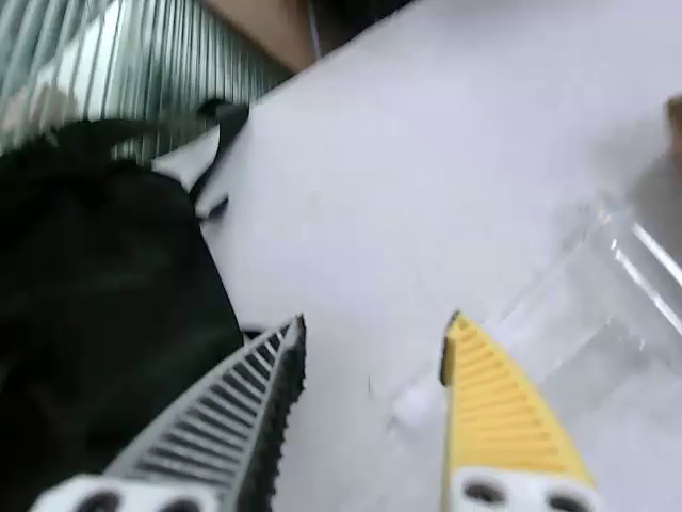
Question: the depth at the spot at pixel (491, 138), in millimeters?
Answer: 379

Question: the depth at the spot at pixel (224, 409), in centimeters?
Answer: 9.7

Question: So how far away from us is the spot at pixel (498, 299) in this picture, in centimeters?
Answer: 32.4

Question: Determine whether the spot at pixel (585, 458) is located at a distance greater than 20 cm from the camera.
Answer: yes

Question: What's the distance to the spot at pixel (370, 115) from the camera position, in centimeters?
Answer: 47.0

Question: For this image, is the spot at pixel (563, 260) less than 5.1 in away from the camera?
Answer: no

